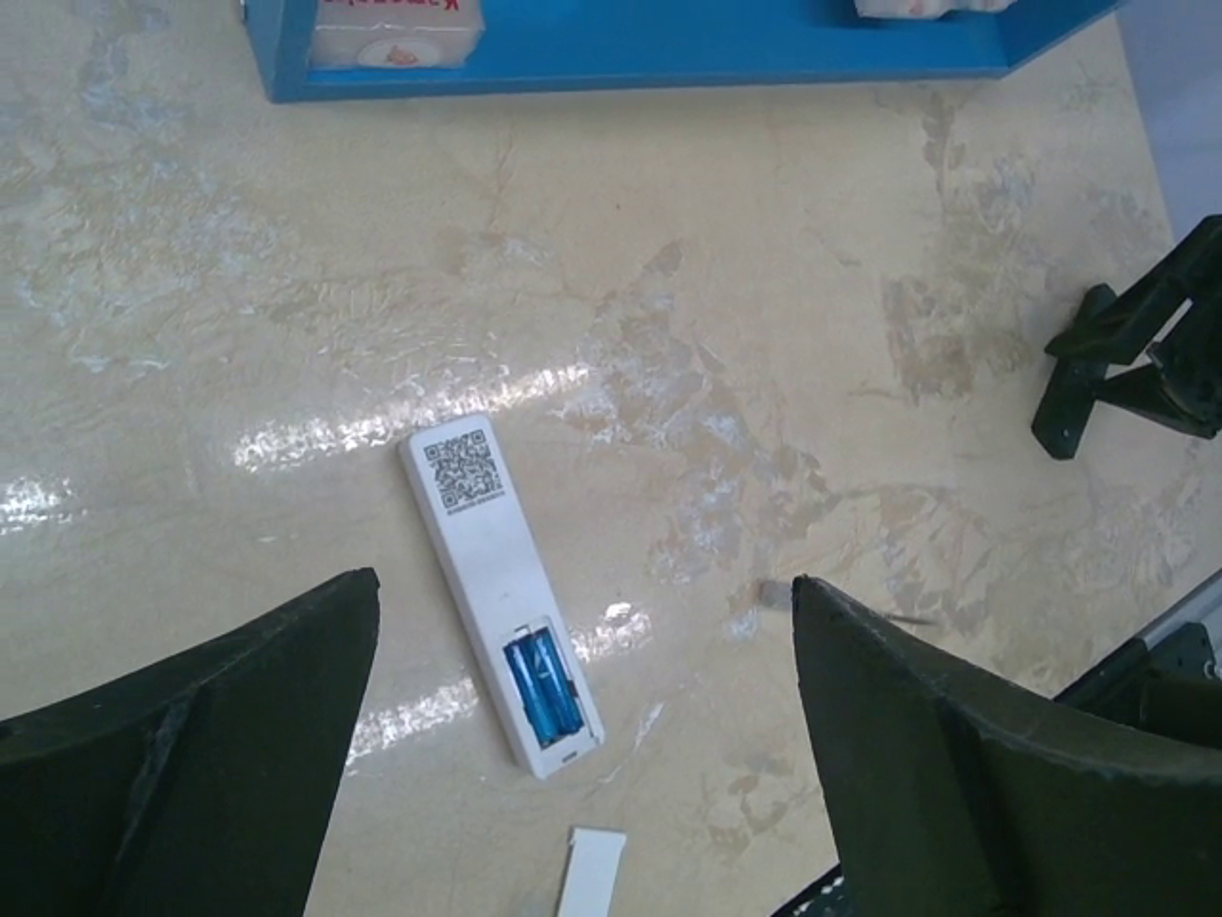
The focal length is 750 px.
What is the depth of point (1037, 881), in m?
0.062
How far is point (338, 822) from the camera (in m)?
0.278
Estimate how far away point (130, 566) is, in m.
0.255
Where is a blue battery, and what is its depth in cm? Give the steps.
Location: (537, 667)
Opposite edges: (523, 636), (562, 736)
Size in the image = sqrt((562 - 523)^2 + (736 - 636)^2) = 107 px
Physical size ≈ 4.4 cm
Distance = focal length * physical size / size in the image = 750 * 4.4 / 107 = 30.8 cm
